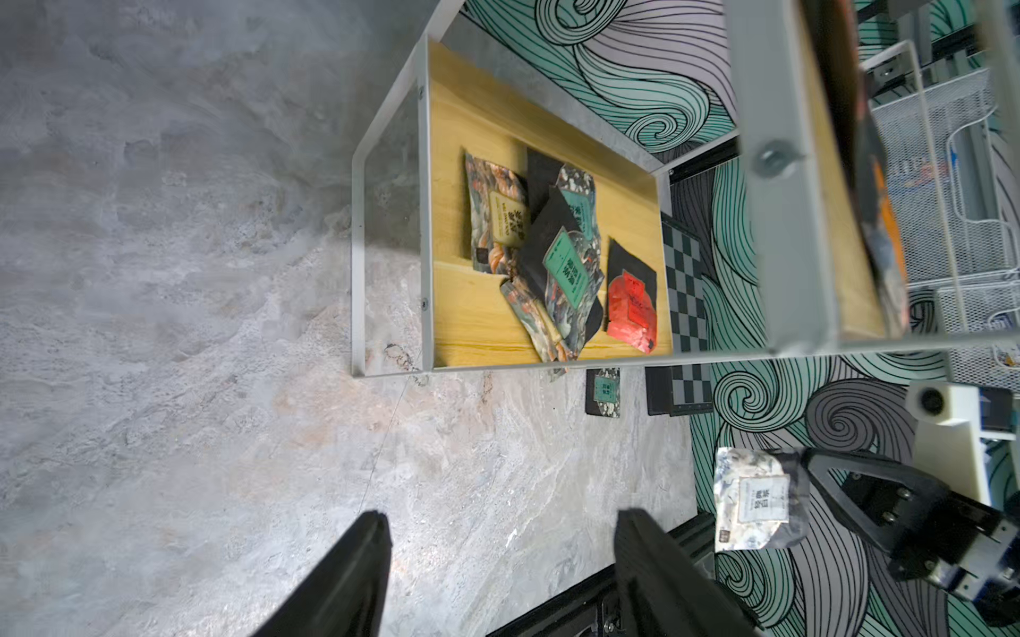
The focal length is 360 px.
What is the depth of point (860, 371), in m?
0.62
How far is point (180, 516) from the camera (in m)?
0.25
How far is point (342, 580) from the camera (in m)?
0.07
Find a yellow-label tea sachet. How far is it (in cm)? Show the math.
Pixel: (504, 213)
Opposite edges: (496, 164), (502, 274)
Apparent size = sqrt((502 - 496)^2 + (274 - 164)^2) = 110 px
True size: about 7.7 cm
Distance = focal length * true size / apparent size = 360 * 7.7 / 110 = 25.2 cm
